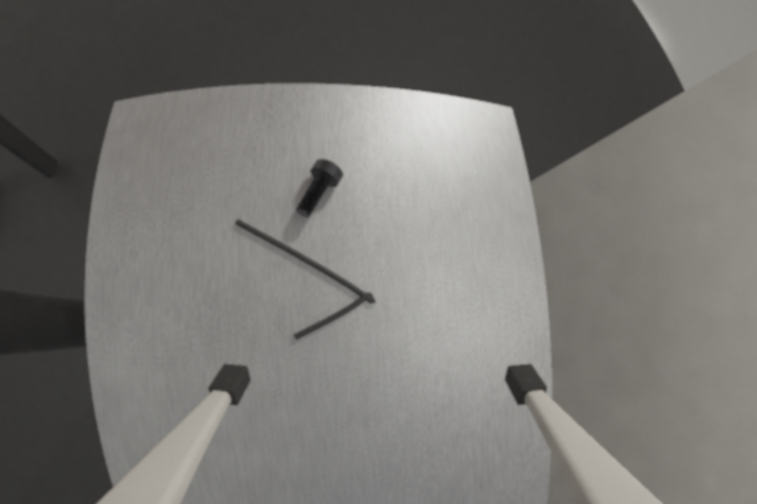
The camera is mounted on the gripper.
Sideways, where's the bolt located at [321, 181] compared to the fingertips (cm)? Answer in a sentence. Seen from the wrist camera, the bolt located at [321, 181] is offset from the fingertips by 5.1cm left.
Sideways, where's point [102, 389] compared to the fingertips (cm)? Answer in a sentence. Seen from the wrist camera, point [102, 389] is offset from the fingertips by 27.2cm left.
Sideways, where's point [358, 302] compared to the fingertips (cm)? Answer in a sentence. Seen from the wrist camera, point [358, 302] is offset from the fingertips by 1.8cm left.
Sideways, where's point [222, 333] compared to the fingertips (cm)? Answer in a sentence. Seen from the wrist camera, point [222, 333] is offset from the fingertips by 14.0cm left.
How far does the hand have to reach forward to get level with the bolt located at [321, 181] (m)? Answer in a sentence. Along where the gripper points, the separation between its tips and the bolt located at [321, 181] is 0.209m.
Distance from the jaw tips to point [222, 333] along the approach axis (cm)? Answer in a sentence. For the fingertips to be even with point [222, 333], the arm must advance 14.9cm.
